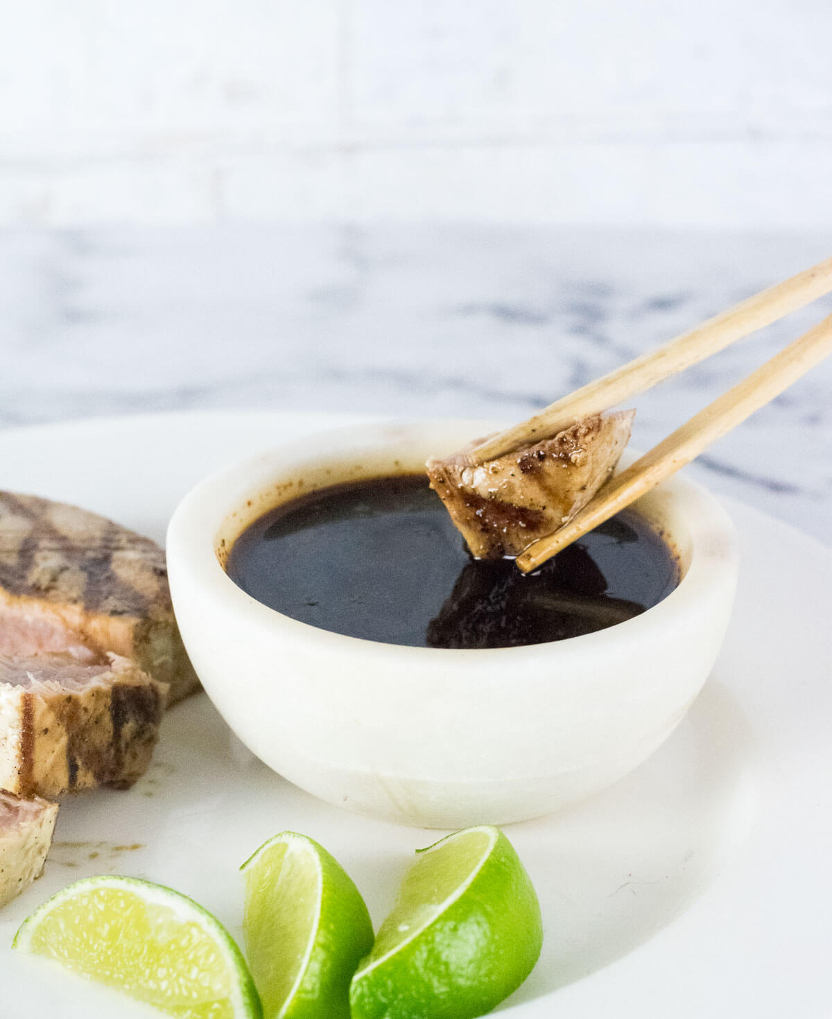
Could you estimate how far the dark dipping sauce seen at x=435, y=572 is from the camera? Roughly is fine. Answer in a sentence. The camera sees the dark dipping sauce seen at x=435, y=572 at a depth of 13 in.
What is the distance between the dark dipping sauce seen at x=435, y=572 and the lime peel seen at x=446, y=902, measured point to point? Roughly is fine. Answer in a sentence. The actual distance between the dark dipping sauce seen at x=435, y=572 and the lime peel seen at x=446, y=902 is close to 3 in.
Of the two, the lime peel seen at x=446, y=902 and the grilled tuna piece seen at x=530, y=484, which is closest to the camera? Answer in a sentence. Looking at the lime peel seen at x=446, y=902 and the grilled tuna piece seen at x=530, y=484, the camera sits closer to the lime peel.
Please report the distance between the lens and the white marble bowl seen at x=441, y=694. Roughly is fine. Answer in a sentence. Along the camera's viewing axis, the white marble bowl seen at x=441, y=694 is 11 in out.
Less than 25 in between the lens and the surface at x=82, y=767? (Y/N) Y
From this vantage point, how far off is the surface at x=101, y=590? Roughly is fine. Answer in a sentence. The camera's distance to the surface at x=101, y=590 comes out to 13 in.
what is distance of the surface at x=395, y=456 to the camera
Roughly is fine. Answer in a sentence. The camera depth at the surface at x=395, y=456 is 14 in.
What depth does the camera see the surface at x=322, y=450 at? Roughly is fine. Answer in a sentence. The z-distance from the camera to the surface at x=322, y=450 is 14 in.
